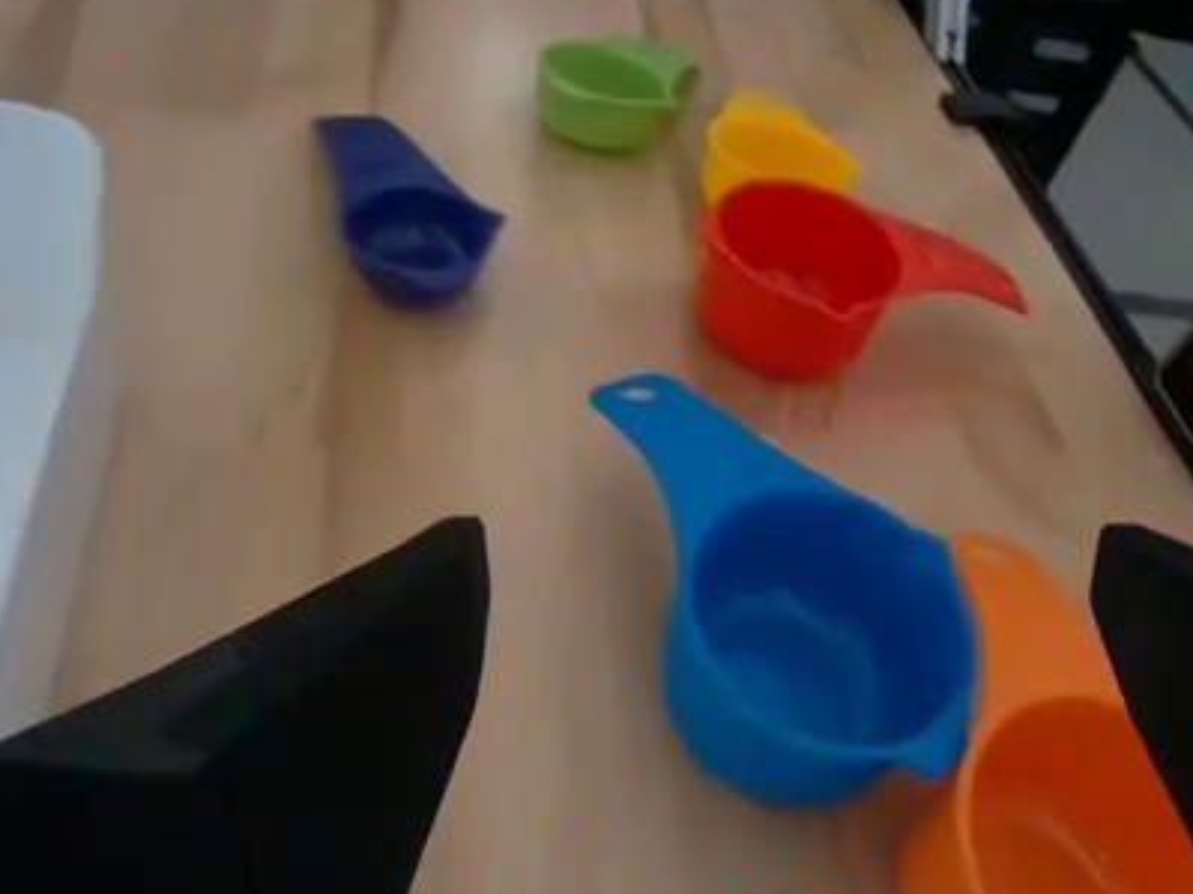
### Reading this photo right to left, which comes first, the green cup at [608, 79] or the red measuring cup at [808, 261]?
The red measuring cup.

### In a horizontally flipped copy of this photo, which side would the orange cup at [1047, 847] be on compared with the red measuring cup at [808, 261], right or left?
Left.

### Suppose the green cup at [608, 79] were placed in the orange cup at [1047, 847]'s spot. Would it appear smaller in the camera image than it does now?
No.

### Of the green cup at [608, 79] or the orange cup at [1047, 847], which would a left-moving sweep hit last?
The green cup.

